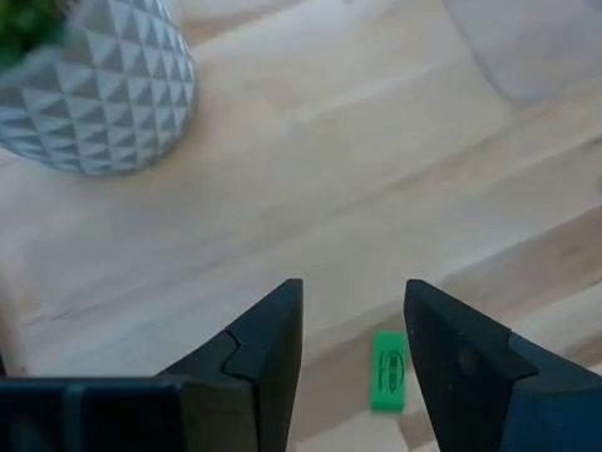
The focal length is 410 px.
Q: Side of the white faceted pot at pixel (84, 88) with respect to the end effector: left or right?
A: left
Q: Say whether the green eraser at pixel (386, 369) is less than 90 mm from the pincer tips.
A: No
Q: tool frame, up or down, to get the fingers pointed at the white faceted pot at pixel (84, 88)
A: up
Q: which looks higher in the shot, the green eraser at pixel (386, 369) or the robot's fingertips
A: The robot's fingertips
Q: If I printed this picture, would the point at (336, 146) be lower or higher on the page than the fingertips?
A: Higher
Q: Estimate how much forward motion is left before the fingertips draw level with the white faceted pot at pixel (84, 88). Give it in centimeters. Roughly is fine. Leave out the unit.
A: 10
